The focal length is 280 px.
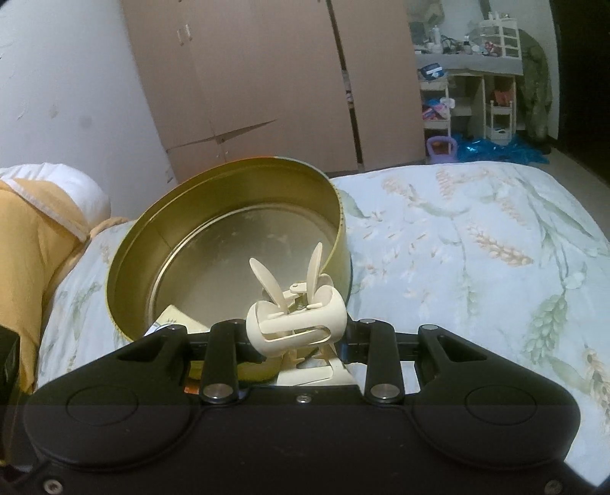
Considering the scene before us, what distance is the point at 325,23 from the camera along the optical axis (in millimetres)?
1150

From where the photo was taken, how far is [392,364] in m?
0.066

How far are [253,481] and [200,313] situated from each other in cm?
29.5

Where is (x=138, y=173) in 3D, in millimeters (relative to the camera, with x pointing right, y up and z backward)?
(-1006, 411, -1494)

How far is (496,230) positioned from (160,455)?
337mm

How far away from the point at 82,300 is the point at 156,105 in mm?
1642

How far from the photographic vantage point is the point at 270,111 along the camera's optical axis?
1495mm

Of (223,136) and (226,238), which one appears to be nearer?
(226,238)

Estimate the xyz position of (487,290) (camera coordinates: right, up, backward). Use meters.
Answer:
(0.172, -0.047, -0.222)

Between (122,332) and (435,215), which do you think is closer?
(122,332)

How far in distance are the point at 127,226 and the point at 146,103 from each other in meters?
1.490

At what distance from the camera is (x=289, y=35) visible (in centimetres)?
121.4

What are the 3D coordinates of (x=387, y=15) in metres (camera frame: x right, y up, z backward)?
(0.437, 1.158, -1.067)

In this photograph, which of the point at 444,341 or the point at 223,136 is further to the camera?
the point at 223,136

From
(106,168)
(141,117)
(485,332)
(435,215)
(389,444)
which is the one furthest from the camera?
(141,117)

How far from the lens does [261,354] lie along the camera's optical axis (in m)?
0.089

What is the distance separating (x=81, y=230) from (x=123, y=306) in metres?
0.354

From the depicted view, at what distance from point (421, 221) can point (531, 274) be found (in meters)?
0.144

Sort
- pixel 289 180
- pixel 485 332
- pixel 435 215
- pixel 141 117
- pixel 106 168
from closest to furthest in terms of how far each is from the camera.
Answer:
pixel 485 332
pixel 435 215
pixel 289 180
pixel 106 168
pixel 141 117

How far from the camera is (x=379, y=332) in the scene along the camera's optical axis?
0.086m

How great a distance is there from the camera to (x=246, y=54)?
1297mm

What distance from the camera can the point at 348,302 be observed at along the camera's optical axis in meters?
0.277

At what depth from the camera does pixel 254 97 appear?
4.750 ft
